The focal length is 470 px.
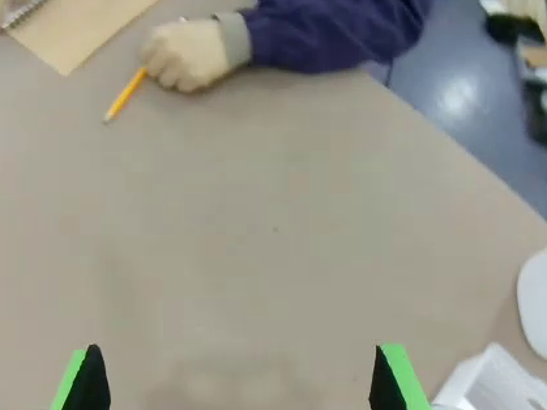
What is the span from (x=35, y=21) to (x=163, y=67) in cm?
23.4

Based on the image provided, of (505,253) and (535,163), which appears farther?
(535,163)

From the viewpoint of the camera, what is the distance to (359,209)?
0.512 metres

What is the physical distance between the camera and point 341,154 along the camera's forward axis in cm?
53.5

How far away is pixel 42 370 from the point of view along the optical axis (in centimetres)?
41.2

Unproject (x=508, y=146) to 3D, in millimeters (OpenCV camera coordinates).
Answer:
(900, -228, 1661)

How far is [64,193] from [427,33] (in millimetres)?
1725

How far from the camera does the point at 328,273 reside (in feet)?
1.582

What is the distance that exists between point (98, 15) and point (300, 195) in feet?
1.201

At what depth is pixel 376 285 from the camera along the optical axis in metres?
0.484

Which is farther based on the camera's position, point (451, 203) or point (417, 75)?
point (417, 75)

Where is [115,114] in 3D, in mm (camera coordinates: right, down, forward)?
(-182, -107, 524)

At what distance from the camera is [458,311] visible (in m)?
0.482

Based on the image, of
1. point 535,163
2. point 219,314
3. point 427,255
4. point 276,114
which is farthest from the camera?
point 535,163

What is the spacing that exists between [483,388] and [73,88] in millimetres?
583

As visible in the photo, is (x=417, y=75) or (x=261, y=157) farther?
(x=417, y=75)

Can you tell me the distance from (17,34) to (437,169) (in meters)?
0.574

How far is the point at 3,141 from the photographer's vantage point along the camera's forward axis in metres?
0.496

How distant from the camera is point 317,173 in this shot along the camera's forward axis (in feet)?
1.714

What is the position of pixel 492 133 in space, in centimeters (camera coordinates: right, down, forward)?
(83.7, -27.6, 167.2)

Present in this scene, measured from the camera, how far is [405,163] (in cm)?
54.0

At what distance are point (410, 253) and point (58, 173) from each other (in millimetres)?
398

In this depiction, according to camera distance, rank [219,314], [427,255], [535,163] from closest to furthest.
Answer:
1. [219,314]
2. [427,255]
3. [535,163]
